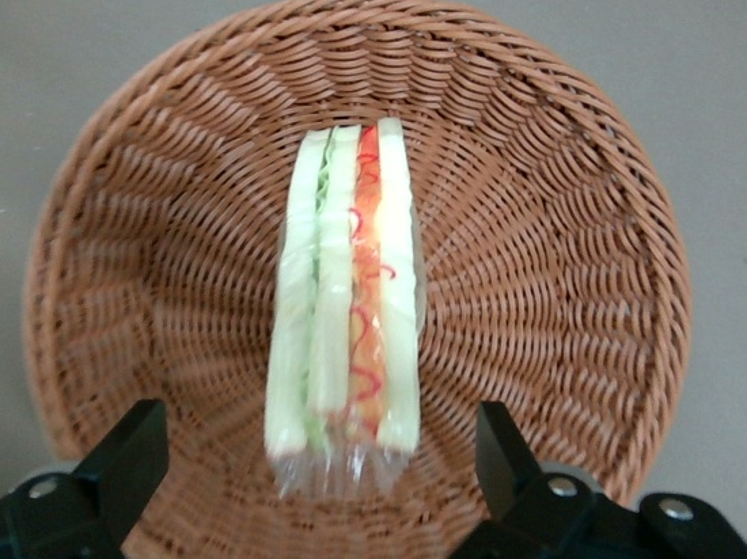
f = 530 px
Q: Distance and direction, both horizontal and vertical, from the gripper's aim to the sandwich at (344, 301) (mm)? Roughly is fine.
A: 5 mm to the right, then 30 mm up
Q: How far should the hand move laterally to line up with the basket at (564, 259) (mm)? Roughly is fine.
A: 114 mm to the right
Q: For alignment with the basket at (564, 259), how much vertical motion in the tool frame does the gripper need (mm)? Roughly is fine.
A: 25 mm up
